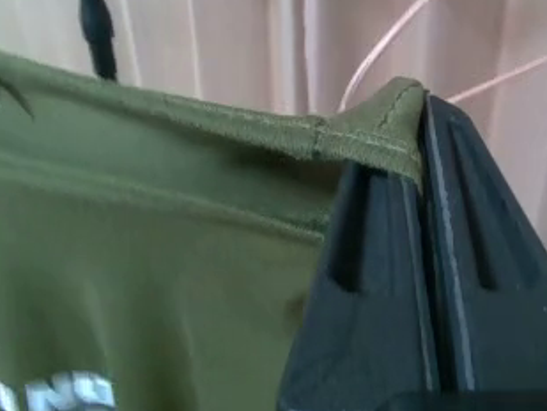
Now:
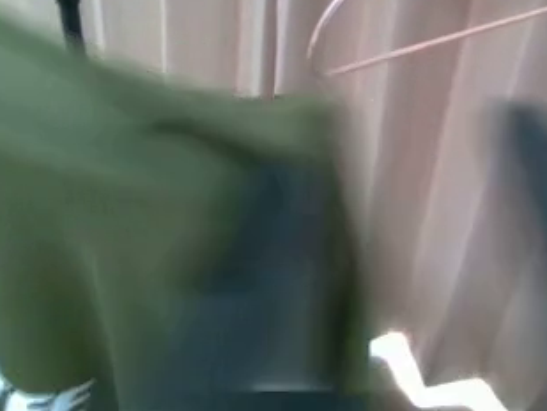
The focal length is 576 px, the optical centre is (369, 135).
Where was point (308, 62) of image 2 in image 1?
[344, 106]
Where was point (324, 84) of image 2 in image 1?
hidden
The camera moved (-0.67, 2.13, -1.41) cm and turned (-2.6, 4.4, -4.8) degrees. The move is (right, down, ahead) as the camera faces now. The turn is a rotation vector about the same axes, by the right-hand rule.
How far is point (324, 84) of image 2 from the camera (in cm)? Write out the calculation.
Match in image 1: hidden, so can't triangulate
Estimated depth ≈ 87.2 cm
